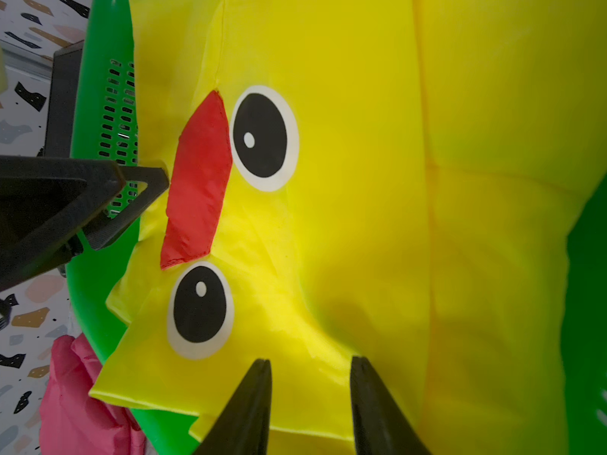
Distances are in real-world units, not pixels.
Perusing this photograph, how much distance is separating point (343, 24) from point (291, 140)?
0.045 m

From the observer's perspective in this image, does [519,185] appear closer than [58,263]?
Yes

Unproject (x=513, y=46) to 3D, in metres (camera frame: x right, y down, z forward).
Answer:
(0.057, -0.046, 0.067)

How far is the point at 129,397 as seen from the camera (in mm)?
136

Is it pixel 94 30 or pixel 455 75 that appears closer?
pixel 455 75

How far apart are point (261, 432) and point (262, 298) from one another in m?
0.061

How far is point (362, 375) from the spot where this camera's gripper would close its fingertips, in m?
0.021

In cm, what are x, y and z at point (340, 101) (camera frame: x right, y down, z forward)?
(1.4, -4.5, 9.7)

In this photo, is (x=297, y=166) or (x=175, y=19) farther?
(x=175, y=19)

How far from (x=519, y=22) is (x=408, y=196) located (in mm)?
51

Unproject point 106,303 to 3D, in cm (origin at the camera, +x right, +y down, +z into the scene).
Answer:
(-14.8, 5.3, 19.7)

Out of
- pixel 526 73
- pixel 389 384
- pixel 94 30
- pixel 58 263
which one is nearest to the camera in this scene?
pixel 526 73

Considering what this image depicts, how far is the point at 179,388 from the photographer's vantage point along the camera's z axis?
13.3 centimetres

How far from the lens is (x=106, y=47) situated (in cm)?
20.0

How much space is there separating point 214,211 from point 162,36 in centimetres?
11.8

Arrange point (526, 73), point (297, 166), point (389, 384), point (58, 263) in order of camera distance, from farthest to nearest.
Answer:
point (58, 263)
point (297, 166)
point (389, 384)
point (526, 73)

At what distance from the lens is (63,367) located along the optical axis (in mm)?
413

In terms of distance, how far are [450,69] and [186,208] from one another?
6.20 inches

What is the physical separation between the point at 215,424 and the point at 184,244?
126mm

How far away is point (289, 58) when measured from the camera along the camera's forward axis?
11.1 centimetres

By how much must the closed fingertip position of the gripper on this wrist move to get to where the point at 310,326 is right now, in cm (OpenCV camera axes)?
(0.0, -0.9, 1.9)

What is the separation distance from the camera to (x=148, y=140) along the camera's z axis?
0.194m

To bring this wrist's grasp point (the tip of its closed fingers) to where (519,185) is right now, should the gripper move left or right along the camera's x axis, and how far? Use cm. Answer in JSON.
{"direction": "right", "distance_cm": 6.1}

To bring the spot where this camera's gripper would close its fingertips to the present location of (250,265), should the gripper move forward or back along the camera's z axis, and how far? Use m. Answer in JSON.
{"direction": "forward", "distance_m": 0.047}

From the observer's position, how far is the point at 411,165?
0.085m

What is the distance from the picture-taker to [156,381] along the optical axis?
13.8 cm

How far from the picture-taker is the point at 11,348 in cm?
55.5
